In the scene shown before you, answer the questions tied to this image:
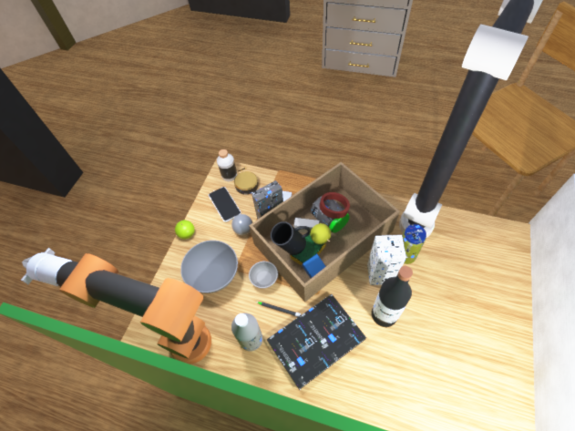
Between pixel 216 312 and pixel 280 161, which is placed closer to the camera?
pixel 216 312

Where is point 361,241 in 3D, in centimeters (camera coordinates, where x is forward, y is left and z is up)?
(111.1, -21.5, -7.7)

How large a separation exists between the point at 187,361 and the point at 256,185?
620mm

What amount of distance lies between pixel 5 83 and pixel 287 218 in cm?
148.0

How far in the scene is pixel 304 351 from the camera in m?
1.053

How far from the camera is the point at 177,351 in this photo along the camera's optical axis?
0.956 metres

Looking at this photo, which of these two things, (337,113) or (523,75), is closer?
(523,75)

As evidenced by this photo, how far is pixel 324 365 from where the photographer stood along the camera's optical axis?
1030mm

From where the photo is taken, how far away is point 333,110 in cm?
248.7

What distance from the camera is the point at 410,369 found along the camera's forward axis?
103.0 cm

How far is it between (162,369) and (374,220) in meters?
0.846

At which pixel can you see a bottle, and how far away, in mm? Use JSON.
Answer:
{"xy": [226, 166], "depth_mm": 1337}

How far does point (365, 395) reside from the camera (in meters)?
1.002

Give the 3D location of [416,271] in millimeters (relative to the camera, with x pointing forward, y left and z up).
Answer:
(1180, -400, -174)

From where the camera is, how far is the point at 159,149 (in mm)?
2381

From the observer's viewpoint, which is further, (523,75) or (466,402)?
(523,75)

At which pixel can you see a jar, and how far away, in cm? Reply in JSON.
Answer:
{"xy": [413, 241], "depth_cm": 107.9}

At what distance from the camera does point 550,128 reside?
1.700m

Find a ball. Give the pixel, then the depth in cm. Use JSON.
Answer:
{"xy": [241, 224], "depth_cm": 122.9}

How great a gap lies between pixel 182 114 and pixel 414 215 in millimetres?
1876
